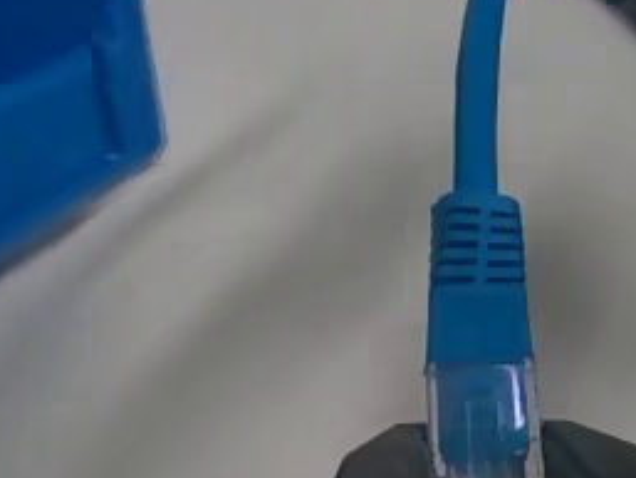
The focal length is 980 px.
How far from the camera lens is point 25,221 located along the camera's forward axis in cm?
18.7

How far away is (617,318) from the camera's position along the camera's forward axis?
355 mm

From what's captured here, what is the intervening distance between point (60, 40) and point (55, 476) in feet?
0.291

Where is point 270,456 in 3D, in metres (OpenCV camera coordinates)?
(-0.011, 0.050, 0.220)

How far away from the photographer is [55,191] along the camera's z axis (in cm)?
19.3

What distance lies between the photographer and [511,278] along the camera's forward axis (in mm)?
103

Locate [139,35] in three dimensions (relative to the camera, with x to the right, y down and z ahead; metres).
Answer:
(-0.036, -0.041, 0.212)

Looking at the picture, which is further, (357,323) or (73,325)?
(357,323)

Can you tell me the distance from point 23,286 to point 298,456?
0.233 feet

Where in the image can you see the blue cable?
(481, 417)

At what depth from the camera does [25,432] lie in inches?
7.57

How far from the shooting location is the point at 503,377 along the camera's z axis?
9.7cm

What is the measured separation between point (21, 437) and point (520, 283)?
12.3 centimetres

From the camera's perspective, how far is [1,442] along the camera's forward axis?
0.188 metres

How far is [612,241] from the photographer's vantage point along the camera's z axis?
0.397 meters

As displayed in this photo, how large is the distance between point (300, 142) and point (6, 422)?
0.147 metres
